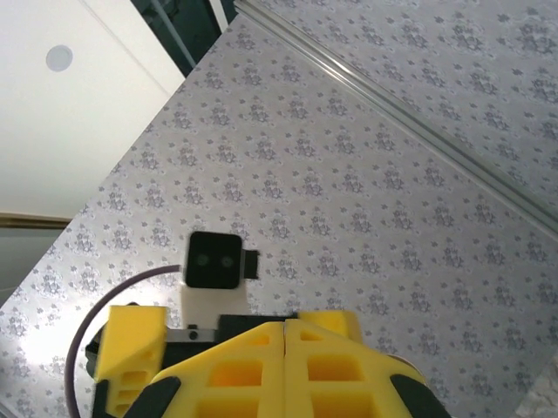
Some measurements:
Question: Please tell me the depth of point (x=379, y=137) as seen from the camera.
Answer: approximately 74.4 cm

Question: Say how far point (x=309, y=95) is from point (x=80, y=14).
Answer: approximately 159.3 cm

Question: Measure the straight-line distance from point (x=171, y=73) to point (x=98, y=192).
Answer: approximately 213.0 cm

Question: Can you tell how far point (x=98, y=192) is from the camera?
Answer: approximately 76.2 cm

